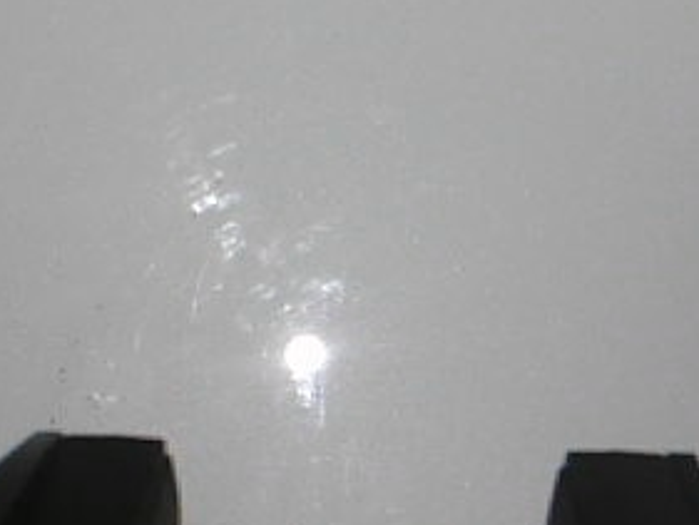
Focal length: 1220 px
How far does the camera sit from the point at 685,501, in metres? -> 0.105 metres
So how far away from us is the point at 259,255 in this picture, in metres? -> 0.472 metres
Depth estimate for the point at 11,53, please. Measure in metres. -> 0.546 metres
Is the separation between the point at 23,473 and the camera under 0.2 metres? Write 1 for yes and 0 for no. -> 1
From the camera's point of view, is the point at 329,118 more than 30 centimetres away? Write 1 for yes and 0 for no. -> 1
